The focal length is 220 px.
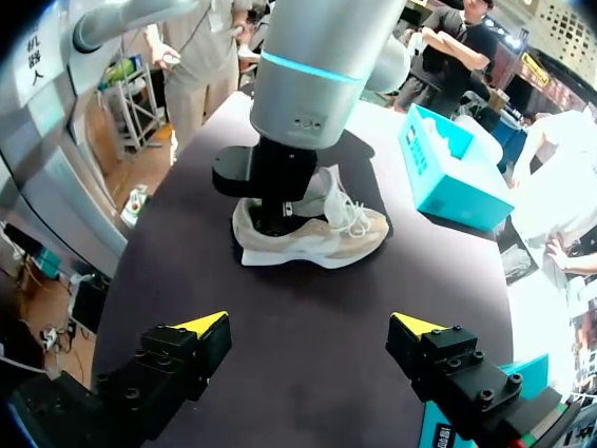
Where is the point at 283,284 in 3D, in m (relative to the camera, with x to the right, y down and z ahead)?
(-0.027, 0.104, 0.374)

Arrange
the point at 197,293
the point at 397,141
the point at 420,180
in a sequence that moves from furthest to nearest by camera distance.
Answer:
the point at 397,141 > the point at 420,180 > the point at 197,293

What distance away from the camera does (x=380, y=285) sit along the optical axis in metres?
0.390

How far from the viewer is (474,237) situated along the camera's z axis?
48.9 centimetres

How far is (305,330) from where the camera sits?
0.333 metres

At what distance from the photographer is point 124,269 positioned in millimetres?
342

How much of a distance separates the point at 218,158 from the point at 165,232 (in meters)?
0.256

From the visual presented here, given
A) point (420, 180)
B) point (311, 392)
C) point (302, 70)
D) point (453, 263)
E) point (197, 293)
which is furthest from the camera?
point (420, 180)

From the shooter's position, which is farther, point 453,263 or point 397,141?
point 397,141

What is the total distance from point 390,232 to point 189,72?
39.97 inches

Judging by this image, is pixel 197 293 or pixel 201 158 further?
pixel 201 158

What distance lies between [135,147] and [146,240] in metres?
1.827

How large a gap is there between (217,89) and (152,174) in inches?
37.05

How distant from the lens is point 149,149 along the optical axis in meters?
1.610

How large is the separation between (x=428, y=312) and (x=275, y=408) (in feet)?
1.105

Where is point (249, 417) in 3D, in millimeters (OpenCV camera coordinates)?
(-82, 297, 239)

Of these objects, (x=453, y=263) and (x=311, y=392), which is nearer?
(x=311, y=392)

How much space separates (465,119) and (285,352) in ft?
5.538

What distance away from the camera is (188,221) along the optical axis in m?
0.420

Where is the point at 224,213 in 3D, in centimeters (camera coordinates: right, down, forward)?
(-15.4, -2.3, 44.1)

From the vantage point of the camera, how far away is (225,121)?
634 mm

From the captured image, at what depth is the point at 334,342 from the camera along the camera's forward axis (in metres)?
0.325

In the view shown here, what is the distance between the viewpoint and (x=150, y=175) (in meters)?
1.434
